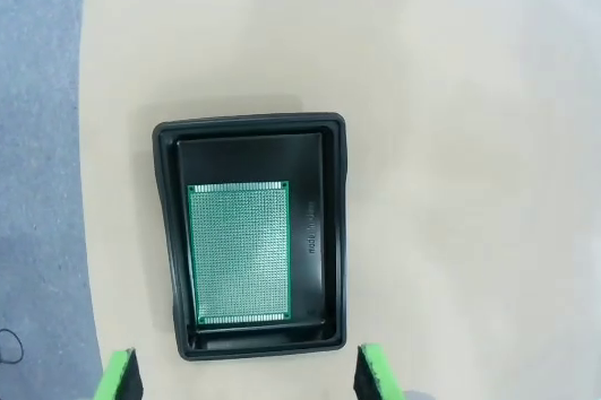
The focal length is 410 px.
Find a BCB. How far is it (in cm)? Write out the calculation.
Location: (239, 252)
Edge pixels: (237, 183), (242, 322)
Apparent size = √((242 - 237)² + (322 - 183)²) = 139 px
Physical size ≈ 11.8 cm
Depth = focal length · physical size / apparent size = 410 · 11.8 / 139 = 34.8 cm
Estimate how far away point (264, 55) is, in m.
0.30
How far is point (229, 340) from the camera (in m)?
0.33
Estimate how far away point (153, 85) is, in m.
0.30
